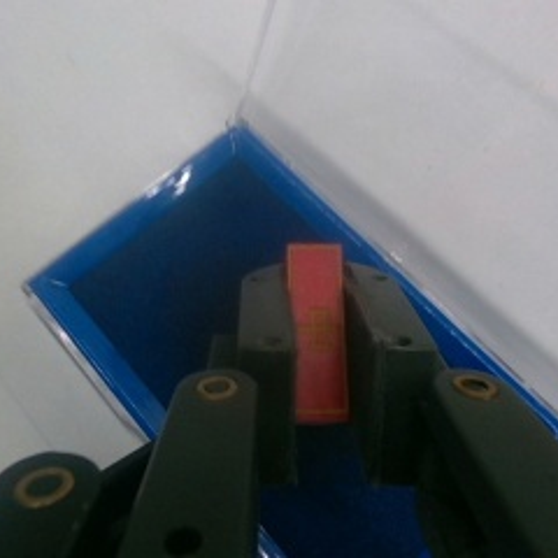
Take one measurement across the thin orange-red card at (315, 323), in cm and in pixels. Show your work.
Real size ≈ 3.6 cm
Endpoints: (313, 244), (319, 421)
Size in the image = √((319 − 313)² + (421 − 244)²) = 177 px
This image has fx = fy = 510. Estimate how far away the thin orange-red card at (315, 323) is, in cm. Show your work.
Depth = focal length × real size ÷ size in the image = 510 × 3.6 ÷ 177 = 10.4 cm
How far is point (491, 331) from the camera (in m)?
0.157
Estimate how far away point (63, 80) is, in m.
0.191
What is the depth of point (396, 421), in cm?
7.6
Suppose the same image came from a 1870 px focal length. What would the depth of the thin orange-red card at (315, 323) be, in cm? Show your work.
Depth = focal length × real size ÷ size in the image = 1870 × 3.6 ÷ 177 = 38.0 cm
